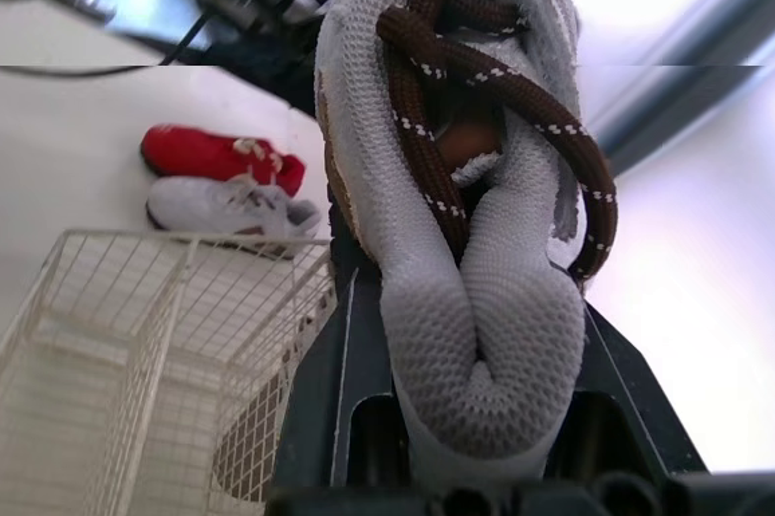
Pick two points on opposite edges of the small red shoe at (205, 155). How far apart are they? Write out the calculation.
True size ≈ 16.4 cm
Edge pixels: (141, 145), (303, 172)
Apparent size = √((303 − 141)² + (172 − 145)²) = 164 px
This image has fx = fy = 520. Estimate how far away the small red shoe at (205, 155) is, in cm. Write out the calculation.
Distance from the camera = focal length × true size ÷ apparent size = 520 × 16.4 ÷ 164 = 52.0 cm
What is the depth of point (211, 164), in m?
0.52
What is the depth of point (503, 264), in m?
0.06
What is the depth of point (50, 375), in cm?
34.5
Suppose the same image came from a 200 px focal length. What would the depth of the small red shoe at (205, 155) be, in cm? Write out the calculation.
Distance from the camera = focal length × true size ÷ apparent size = 200 × 16.4 ÷ 164 = 20.0 cm
